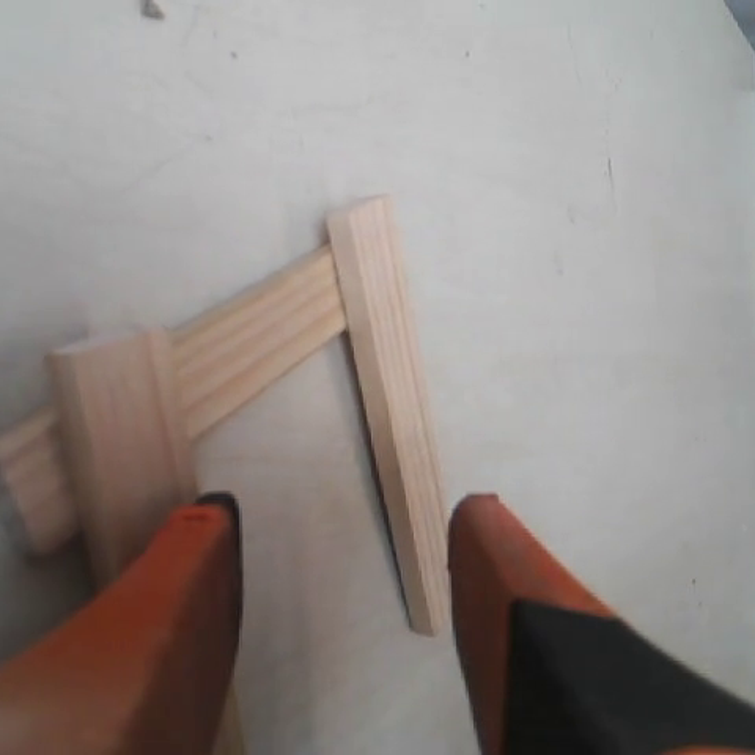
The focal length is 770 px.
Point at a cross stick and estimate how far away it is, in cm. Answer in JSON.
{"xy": [255, 338], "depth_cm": 15.7}
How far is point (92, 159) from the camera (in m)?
0.133
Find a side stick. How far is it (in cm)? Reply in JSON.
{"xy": [394, 409], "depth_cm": 18.7}
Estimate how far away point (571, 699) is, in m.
0.068
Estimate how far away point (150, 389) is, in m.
0.126
